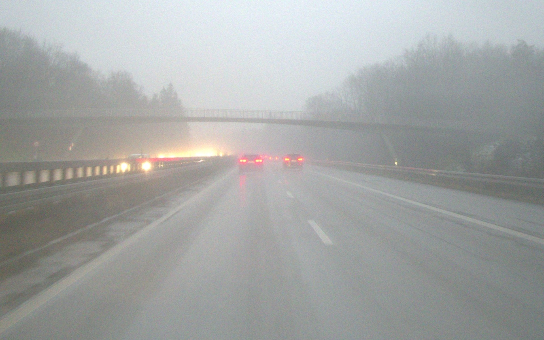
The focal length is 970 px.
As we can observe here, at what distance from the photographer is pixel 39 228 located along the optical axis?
16.2 meters

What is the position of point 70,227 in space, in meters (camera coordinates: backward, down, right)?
(-17.53, 1.10, -3.61)

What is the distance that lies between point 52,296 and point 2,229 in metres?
6.28

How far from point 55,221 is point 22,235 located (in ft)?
10.2

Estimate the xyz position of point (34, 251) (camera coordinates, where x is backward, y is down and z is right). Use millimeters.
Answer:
(-13221, 1149, -3214)

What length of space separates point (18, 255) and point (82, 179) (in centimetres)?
1113

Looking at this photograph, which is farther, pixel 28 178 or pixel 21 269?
pixel 28 178

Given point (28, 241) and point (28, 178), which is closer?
point (28, 241)

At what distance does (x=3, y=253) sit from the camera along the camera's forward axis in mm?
12874

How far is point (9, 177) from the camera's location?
678 inches

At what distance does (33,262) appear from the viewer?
1296 cm

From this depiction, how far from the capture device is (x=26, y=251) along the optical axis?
13165 millimetres

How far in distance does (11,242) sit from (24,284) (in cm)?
285

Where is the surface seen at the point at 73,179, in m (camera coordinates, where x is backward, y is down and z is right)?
(-22.57, 0.29, -4.58)

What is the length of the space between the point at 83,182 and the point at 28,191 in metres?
5.41

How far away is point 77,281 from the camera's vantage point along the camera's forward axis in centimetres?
1161

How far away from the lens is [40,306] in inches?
382

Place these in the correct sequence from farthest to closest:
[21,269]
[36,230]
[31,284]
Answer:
1. [36,230]
2. [21,269]
3. [31,284]

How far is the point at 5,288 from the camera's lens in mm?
11185

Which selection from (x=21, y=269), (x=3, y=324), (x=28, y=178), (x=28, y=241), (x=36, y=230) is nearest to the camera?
(x=3, y=324)

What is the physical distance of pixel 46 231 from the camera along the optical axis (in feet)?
52.8

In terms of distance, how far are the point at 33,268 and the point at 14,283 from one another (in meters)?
1.25

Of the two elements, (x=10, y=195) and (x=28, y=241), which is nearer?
(x=28, y=241)
